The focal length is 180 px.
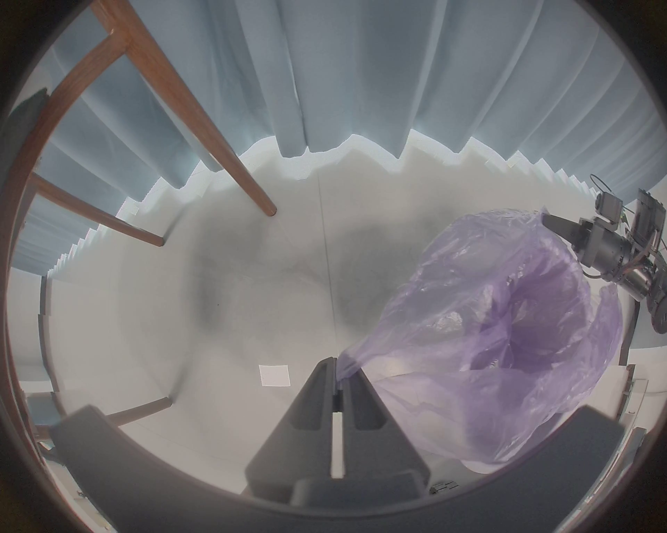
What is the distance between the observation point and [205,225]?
0.386 metres

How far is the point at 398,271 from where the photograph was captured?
1.142ft

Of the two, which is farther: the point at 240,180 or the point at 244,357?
the point at 244,357

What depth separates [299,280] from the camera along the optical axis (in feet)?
1.155

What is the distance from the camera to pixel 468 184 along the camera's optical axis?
387mm

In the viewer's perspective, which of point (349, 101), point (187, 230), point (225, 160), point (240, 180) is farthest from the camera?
point (187, 230)

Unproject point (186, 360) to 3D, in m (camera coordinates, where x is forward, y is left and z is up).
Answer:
(0.323, 0.350, -0.225)

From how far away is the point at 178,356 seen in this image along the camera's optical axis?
32.4 cm

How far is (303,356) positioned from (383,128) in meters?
0.512

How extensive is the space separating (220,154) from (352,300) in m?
0.322

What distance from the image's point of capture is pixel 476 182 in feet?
1.274

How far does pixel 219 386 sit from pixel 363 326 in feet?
1.133

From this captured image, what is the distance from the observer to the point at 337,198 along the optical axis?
0.387 m

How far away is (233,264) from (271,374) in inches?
9.62

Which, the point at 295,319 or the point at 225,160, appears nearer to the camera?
the point at 225,160

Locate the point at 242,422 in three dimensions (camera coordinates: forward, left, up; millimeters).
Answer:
(291, 200, -346)

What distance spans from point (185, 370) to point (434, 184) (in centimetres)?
76.2

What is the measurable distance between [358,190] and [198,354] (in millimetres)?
527

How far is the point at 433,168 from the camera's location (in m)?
0.400

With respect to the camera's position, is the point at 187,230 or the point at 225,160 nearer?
the point at 225,160

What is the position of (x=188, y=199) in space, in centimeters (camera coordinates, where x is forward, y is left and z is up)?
(40.6, 41.1, 19.2)

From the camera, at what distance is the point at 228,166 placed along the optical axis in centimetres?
21.6

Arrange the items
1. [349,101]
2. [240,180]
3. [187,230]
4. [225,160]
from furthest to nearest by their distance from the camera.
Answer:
[187,230], [349,101], [240,180], [225,160]
